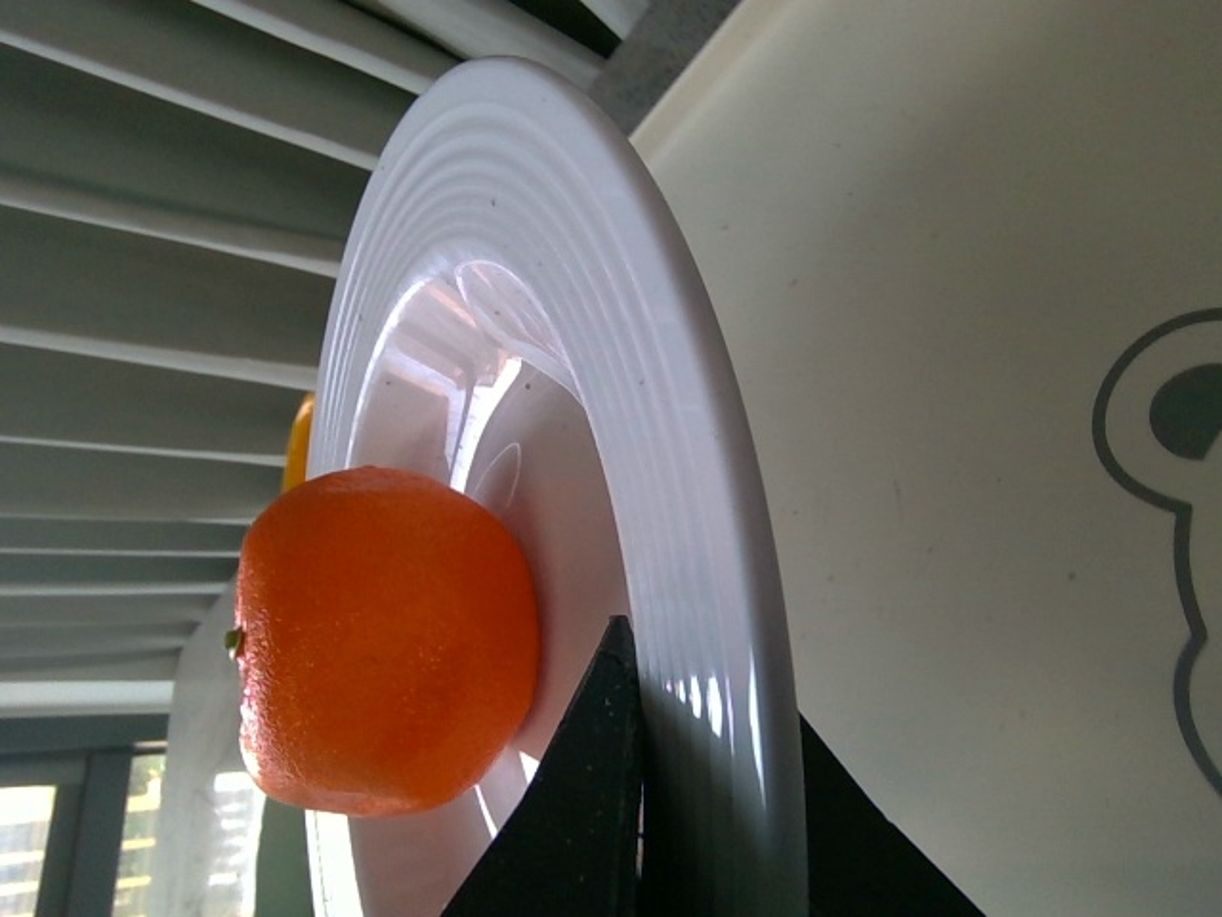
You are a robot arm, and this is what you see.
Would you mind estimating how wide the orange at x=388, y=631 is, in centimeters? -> 5.7 cm wide.
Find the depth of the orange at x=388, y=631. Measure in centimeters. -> About 13.6 cm from the camera.
